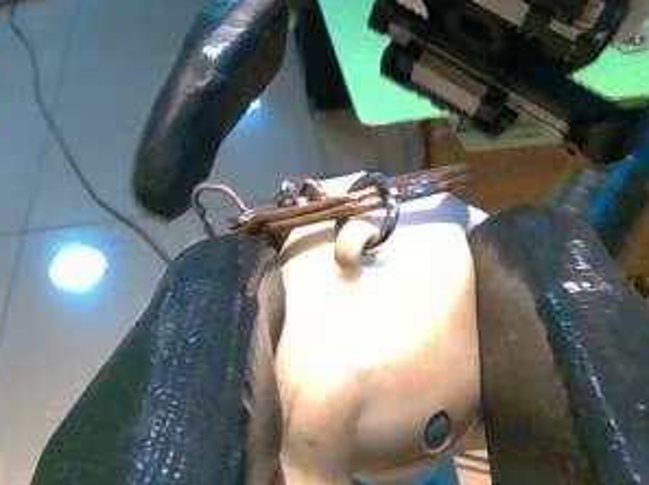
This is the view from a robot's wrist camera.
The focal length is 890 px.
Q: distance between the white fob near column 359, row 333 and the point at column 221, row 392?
Approximately 2.6 centimeters.
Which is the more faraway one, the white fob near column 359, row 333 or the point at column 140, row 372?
The white fob near column 359, row 333.
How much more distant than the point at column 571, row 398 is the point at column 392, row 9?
Approximately 13.0 centimeters.
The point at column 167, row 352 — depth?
Approximately 7.1 centimeters.
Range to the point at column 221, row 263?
Approximately 8.9 centimeters.
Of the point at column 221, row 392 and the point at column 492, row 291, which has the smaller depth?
The point at column 221, row 392.
